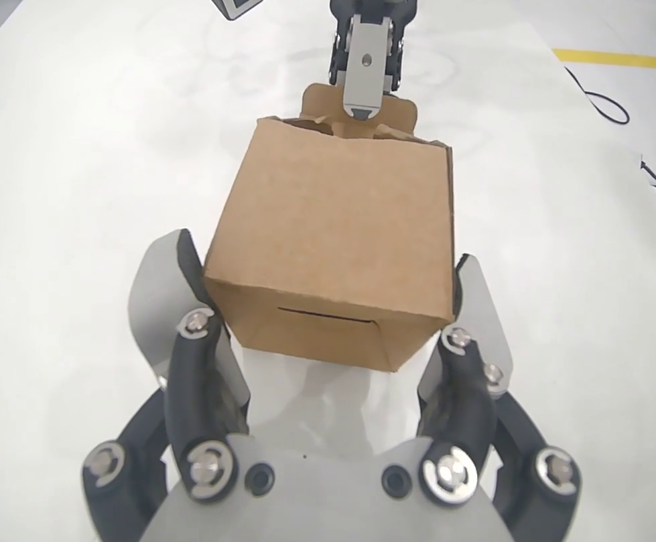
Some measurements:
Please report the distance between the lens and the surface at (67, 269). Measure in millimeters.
The surface at (67, 269) sits about 182 mm away.

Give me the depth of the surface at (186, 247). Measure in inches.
I'd say 4.1 in.

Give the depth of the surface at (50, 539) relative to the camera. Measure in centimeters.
It's about 12.6 cm away.

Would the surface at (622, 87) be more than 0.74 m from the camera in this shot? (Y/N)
Y.

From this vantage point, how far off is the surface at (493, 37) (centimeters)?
It's 33.1 cm away.

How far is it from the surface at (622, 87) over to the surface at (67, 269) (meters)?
The distance is about 1.977 m.

